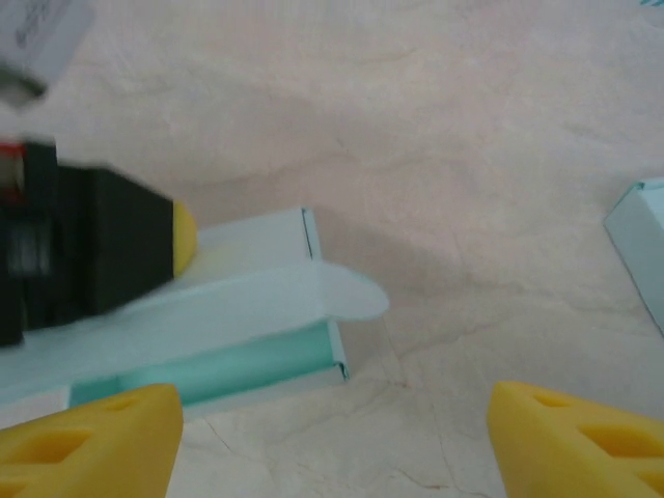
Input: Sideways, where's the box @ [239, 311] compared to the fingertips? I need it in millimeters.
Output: The lateral offset of the box @ [239, 311] from the gripper fingertips is 34 mm left.
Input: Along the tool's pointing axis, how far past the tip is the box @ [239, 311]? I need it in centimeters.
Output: To be level with the box @ [239, 311], the gripper must still advance 5.5 cm.
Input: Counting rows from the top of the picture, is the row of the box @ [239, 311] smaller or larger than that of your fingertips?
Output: The row number is smaller for the box @ [239, 311].
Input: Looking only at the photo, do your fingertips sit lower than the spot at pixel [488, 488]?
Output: No.
